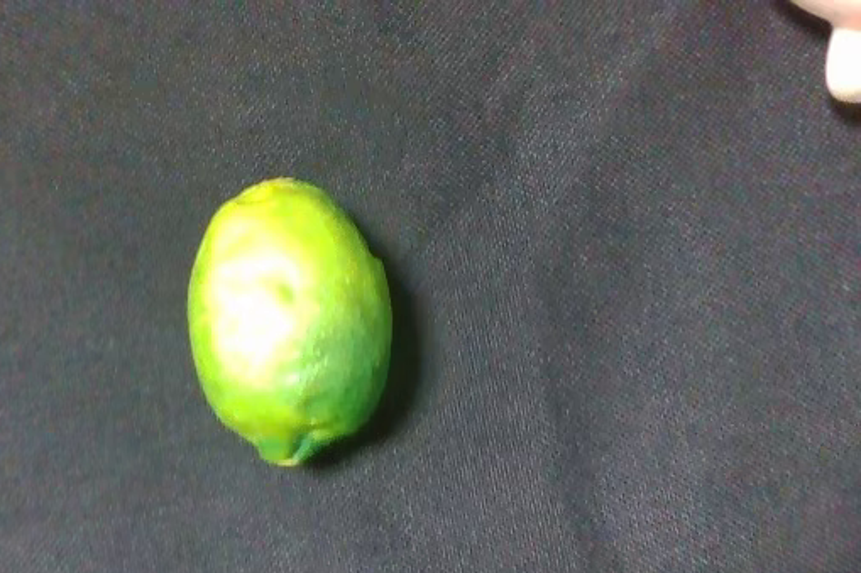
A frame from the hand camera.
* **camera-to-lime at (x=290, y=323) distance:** 0.294 m
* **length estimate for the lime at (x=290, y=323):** 0.089 m
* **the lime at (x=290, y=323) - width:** 0.061 m
